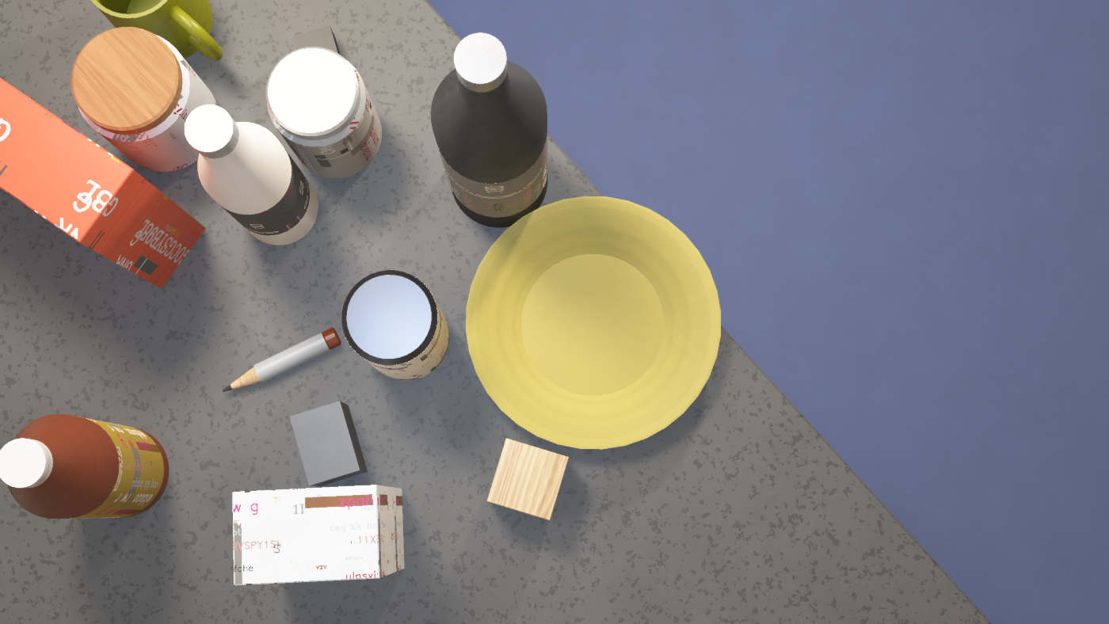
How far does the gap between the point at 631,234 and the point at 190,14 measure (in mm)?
373

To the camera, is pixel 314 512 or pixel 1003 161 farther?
pixel 1003 161

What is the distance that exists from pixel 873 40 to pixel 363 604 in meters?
1.180

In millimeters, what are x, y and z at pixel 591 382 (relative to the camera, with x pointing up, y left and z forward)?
(-53, -28, 1079)

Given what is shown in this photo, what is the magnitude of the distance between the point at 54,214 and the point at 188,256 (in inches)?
7.73

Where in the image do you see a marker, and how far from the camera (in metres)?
[288, 359], 1.070 metres

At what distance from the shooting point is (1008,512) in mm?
1822

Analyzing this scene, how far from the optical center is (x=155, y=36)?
1001 millimetres

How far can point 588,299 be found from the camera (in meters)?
1.088

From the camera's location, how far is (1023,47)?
1908mm

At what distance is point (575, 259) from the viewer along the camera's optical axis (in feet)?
3.582

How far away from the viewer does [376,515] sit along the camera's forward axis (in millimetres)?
912

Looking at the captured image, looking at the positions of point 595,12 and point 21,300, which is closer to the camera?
point 21,300

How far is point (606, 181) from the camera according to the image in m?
1.881

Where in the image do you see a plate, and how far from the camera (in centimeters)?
(593, 322), 108.5 centimeters

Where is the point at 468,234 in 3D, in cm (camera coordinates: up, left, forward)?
(6.1, 6.7, 109.9)

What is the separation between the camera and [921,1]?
1916 millimetres

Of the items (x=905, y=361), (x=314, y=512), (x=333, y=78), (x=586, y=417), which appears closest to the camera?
(x=314, y=512)

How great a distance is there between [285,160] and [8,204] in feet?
0.909
